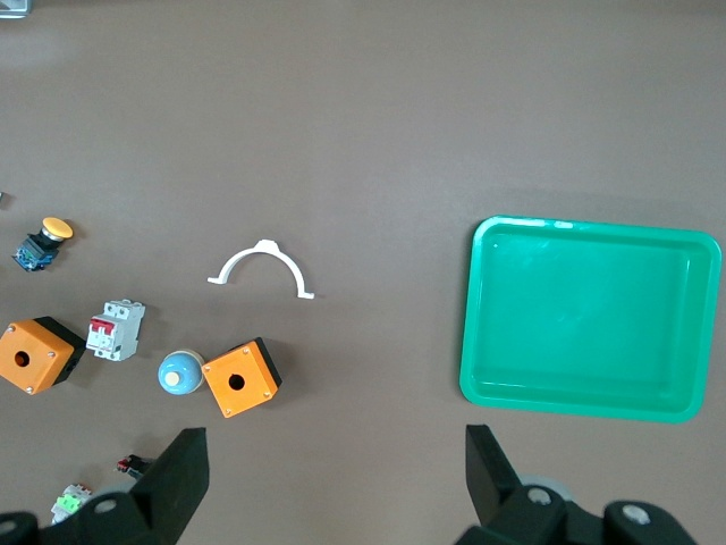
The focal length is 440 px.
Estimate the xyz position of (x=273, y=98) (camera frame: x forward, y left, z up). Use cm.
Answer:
(61.8, 13.0, 24.9)

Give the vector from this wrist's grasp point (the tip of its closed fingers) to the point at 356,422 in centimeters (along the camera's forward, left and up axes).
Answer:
(48.0, 0.2, -15.8)

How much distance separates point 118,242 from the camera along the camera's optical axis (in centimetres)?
64.0

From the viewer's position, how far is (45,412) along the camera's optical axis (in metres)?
0.662

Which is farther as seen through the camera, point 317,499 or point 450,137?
point 317,499

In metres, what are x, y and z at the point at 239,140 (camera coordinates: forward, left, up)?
(0.623, 0.179, 0.191)

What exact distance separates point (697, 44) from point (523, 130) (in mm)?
255

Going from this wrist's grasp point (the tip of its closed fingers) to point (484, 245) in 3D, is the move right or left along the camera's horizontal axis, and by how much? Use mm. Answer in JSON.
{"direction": "right", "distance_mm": 175}

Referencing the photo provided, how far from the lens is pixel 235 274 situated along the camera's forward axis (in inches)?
25.05

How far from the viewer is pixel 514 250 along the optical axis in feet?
2.029

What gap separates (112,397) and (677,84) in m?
0.925

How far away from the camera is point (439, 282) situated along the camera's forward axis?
62.6 centimetres

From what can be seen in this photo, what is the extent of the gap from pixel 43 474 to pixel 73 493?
68mm

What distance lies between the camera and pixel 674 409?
59.9 centimetres

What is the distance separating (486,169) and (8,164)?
27.31 inches

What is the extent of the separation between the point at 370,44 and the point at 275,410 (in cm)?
54.0

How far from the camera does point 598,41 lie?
0.595 metres

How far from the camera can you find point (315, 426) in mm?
646

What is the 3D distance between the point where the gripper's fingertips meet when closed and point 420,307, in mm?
474

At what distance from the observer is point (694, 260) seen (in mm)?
597

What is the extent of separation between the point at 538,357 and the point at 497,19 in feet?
1.554

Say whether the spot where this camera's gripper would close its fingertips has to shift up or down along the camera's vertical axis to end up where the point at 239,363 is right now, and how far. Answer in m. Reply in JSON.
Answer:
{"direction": "down", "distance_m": 0.058}

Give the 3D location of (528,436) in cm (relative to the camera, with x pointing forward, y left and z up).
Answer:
(63.4, -23.6, -23.5)
